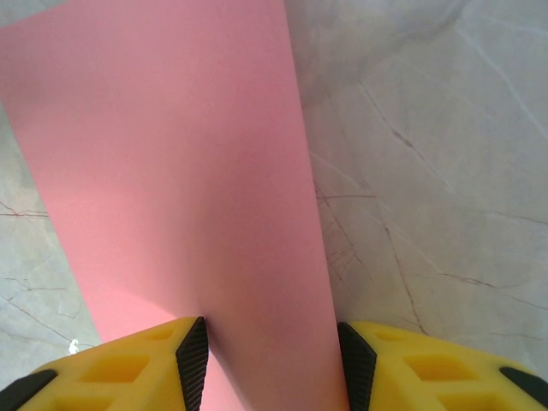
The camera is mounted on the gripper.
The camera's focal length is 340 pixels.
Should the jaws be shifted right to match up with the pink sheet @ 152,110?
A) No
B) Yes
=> A) No
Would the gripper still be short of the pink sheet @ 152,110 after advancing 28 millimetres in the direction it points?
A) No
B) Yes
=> A) No
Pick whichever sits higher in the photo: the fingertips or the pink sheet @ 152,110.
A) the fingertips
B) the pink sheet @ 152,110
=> B) the pink sheet @ 152,110
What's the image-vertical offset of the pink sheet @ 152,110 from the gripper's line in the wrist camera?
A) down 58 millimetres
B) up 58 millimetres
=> B) up 58 millimetres
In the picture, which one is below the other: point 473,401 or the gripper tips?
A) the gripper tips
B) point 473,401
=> B) point 473,401
